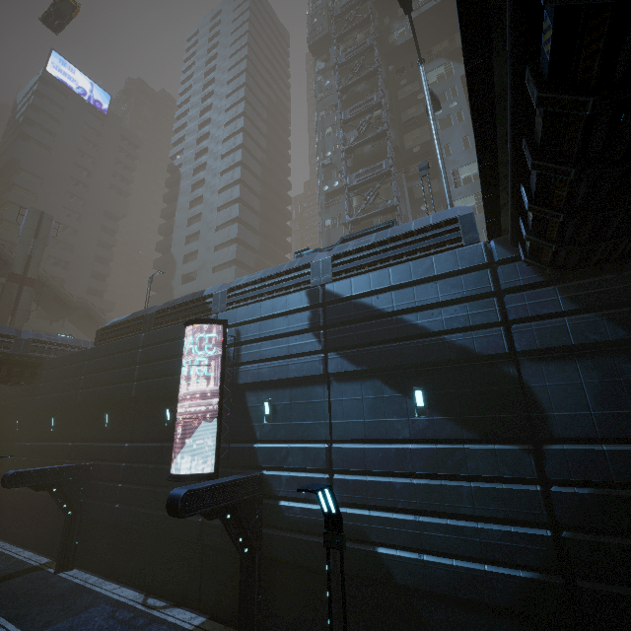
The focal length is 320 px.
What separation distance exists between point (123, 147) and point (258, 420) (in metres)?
71.8

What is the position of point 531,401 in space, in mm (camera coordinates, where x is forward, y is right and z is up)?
(8461, 5804, -2314)

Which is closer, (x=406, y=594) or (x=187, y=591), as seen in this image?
(x=406, y=594)

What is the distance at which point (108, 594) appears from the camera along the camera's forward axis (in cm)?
1350

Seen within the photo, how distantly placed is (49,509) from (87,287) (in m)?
42.9

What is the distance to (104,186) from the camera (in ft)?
189

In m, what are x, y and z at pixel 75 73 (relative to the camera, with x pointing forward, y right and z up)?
(56.81, -43.23, 43.59)

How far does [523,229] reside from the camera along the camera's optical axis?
24.7 feet

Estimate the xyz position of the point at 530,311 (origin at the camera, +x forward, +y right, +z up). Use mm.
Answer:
(8836, 6033, 124)

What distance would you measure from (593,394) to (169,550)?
16412 mm

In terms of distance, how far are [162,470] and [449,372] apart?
13408mm

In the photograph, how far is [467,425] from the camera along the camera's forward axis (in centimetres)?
908

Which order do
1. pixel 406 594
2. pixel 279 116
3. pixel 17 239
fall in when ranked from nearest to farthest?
pixel 406 594 → pixel 17 239 → pixel 279 116

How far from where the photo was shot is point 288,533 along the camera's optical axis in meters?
10.8

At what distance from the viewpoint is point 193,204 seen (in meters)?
46.9

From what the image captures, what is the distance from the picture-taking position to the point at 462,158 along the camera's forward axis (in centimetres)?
2645

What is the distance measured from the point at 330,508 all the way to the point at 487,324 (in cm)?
691

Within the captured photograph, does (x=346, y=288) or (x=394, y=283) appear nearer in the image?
(x=394, y=283)

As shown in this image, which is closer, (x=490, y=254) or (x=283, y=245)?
(x=490, y=254)

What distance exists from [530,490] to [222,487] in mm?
8734

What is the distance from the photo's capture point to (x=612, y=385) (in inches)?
305

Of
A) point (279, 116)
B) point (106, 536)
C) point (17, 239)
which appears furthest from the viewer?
point (279, 116)

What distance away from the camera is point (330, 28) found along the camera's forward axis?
1556 inches
